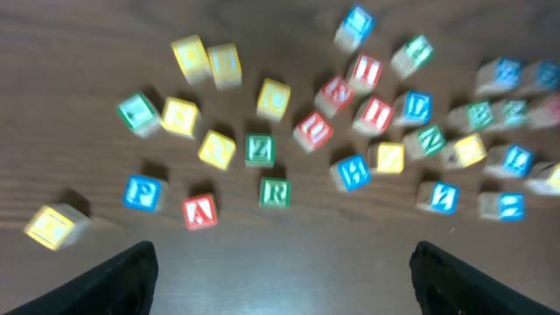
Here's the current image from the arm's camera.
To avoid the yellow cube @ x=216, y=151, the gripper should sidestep right.
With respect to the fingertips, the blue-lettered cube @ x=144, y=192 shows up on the left side of the frame.
